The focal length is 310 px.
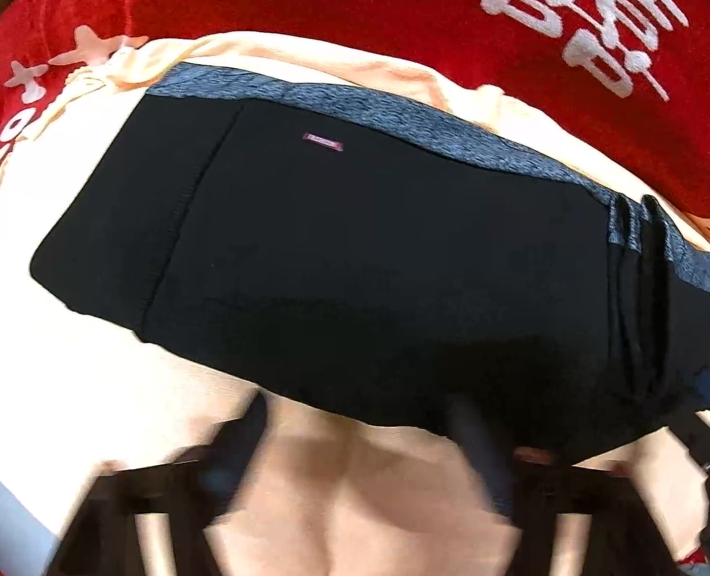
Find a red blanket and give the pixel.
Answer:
(308,1)

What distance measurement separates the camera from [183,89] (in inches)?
6.81

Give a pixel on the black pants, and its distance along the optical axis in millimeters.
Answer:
[359,268], 160 millimeters

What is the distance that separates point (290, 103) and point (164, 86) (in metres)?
0.111

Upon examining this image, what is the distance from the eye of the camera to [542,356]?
15.7 cm

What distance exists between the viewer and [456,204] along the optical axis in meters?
0.181

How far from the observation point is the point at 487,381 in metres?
0.152

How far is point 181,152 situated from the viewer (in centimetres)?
16.3

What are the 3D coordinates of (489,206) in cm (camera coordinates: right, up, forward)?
(8.5, 5.3, 18.3)

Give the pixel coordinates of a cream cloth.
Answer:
(56,369)

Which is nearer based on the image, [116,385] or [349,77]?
[116,385]

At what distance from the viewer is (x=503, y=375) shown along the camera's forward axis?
0.153 metres

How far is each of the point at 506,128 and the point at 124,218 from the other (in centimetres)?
27.7

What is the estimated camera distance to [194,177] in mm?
160

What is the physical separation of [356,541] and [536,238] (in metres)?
0.227

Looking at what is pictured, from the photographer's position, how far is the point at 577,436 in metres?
0.146

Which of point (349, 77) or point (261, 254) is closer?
point (261, 254)

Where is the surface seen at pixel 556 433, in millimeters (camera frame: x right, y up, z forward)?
(122, -87, 146)

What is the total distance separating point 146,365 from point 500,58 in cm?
32.1
